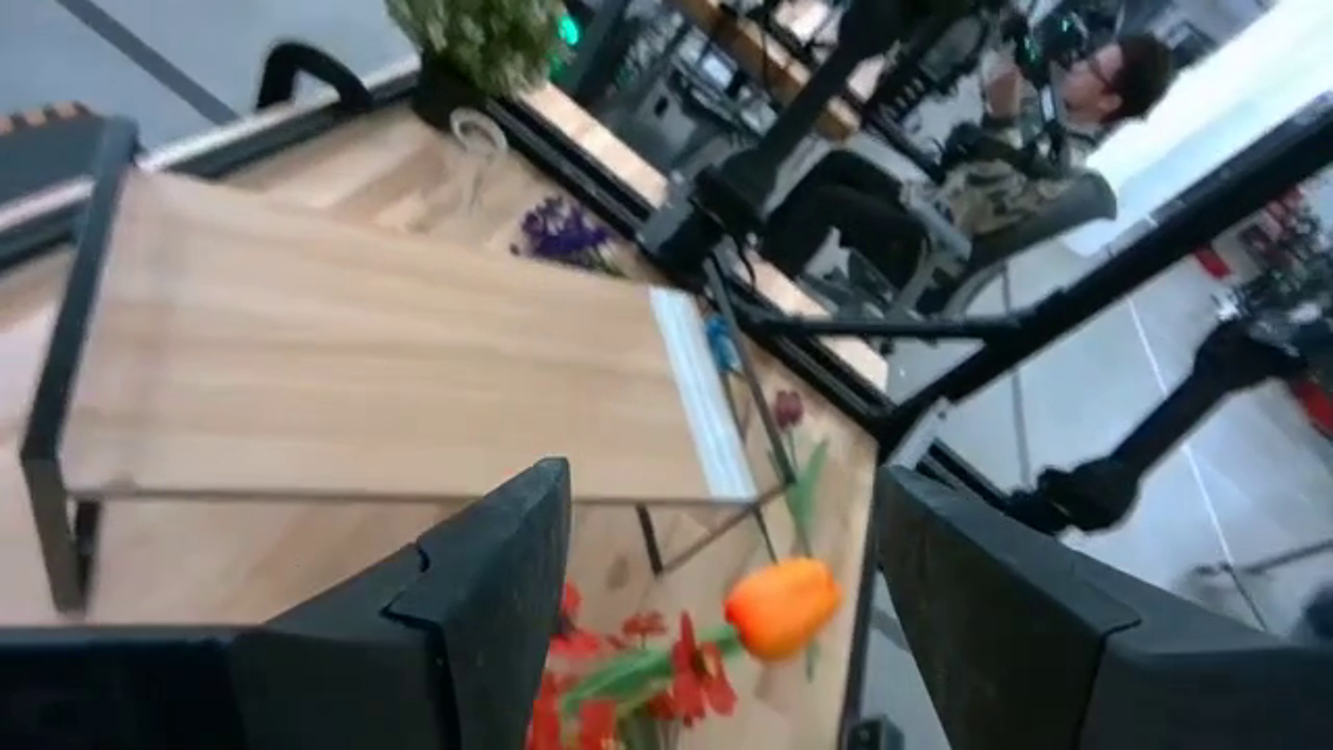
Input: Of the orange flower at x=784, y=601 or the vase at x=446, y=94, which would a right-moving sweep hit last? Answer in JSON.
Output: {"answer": "the orange flower"}
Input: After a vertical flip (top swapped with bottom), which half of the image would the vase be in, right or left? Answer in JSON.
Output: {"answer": "left"}
